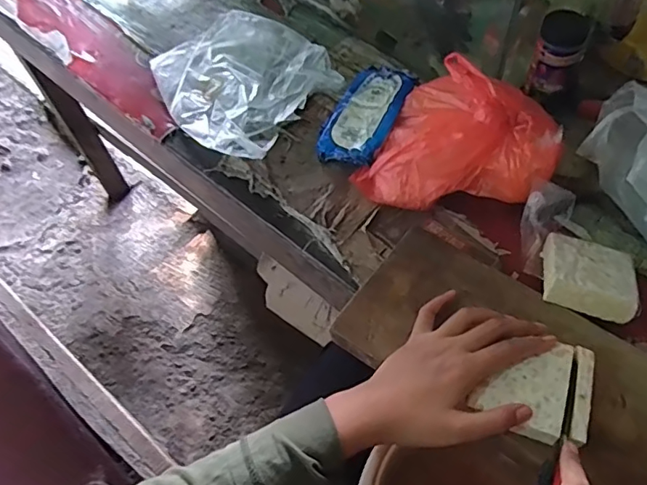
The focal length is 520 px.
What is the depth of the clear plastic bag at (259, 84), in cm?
68.2
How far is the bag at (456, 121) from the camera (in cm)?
57.4
